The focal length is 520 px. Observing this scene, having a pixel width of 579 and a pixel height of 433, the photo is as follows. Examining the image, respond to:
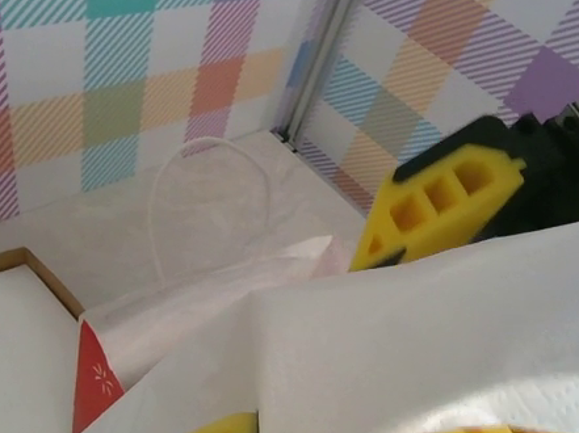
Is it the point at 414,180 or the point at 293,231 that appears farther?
the point at 293,231

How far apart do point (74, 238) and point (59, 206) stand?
5.9cm

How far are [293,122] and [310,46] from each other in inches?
5.79

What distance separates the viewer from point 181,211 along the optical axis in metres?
0.745

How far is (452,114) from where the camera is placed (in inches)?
31.23

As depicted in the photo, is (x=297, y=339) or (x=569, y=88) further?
(x=569, y=88)

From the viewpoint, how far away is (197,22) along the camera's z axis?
662mm

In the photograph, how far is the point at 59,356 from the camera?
47.8 cm

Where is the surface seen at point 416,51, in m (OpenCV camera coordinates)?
(0.190, -0.246, 0.798)

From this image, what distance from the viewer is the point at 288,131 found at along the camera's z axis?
3.233 ft

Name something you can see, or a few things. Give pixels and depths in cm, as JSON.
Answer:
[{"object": "brown cardboard tray", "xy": [15, 260], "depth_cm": 54.8}]

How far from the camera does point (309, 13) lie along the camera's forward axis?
2.702ft

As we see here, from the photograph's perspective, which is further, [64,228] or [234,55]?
[234,55]

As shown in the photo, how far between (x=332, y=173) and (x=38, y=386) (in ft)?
2.154

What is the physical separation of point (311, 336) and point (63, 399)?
435 mm

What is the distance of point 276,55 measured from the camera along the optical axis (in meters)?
0.830

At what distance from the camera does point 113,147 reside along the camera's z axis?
698mm

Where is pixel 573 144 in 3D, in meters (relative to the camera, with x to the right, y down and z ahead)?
(0.089, -0.022, 0.167)
